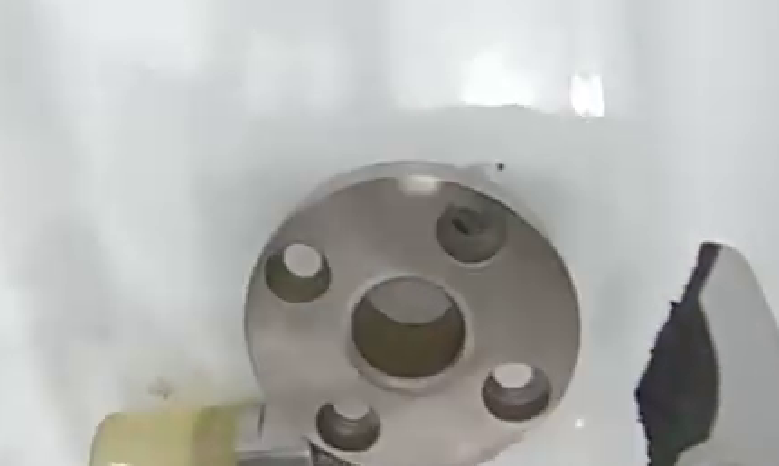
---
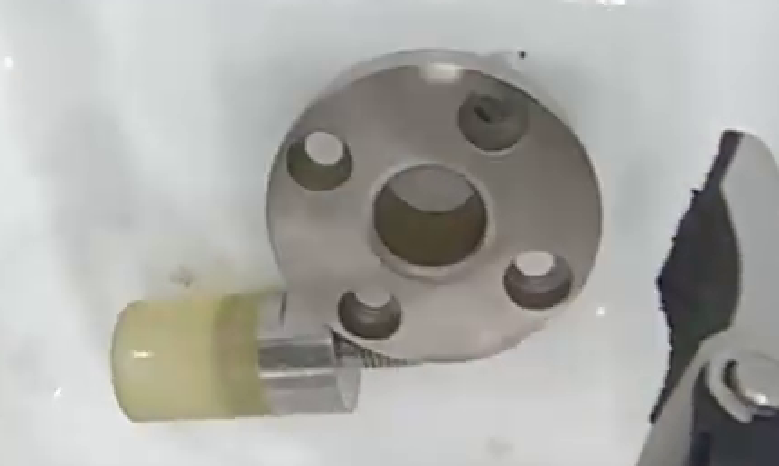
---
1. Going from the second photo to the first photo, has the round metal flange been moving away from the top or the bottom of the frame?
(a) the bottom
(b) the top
(b) the top
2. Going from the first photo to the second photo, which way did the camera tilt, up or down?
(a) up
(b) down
(b) down
